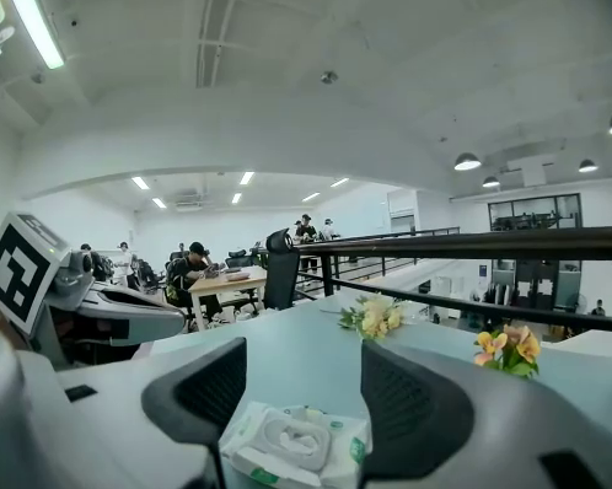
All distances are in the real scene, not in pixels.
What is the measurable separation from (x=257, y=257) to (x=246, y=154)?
1.800 metres

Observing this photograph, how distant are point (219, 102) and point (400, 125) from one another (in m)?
3.387

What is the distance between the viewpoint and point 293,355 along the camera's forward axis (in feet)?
1.393

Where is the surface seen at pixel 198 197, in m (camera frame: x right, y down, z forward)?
(-3.095, -1.386, 4.829)

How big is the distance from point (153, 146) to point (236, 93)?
1341mm

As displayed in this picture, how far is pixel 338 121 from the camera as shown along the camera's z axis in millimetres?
2832

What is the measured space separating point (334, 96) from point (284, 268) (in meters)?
3.103

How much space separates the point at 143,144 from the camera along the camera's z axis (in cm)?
166.5

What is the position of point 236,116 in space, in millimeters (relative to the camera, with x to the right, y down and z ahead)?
(-946, -1776, 2180)

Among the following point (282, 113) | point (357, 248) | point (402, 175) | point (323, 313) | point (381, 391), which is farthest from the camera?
point (402, 175)

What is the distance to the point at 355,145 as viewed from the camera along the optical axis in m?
3.084

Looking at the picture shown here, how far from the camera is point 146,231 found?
4.559 m

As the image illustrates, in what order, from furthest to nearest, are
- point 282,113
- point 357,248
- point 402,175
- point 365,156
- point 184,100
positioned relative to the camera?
point 402,175 → point 365,156 → point 282,113 → point 184,100 → point 357,248

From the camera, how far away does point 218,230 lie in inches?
208.01

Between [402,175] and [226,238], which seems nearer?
[402,175]

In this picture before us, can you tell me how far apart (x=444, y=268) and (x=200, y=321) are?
5.850 metres

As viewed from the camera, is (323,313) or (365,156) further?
(365,156)

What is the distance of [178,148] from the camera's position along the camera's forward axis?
6.195ft

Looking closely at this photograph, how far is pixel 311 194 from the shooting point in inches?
218.95

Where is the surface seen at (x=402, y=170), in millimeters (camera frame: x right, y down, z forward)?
(2148, -1668, 3732)

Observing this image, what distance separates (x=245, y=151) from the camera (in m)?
2.302

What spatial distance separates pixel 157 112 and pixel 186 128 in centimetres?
47.7

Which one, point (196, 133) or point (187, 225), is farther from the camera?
point (187, 225)
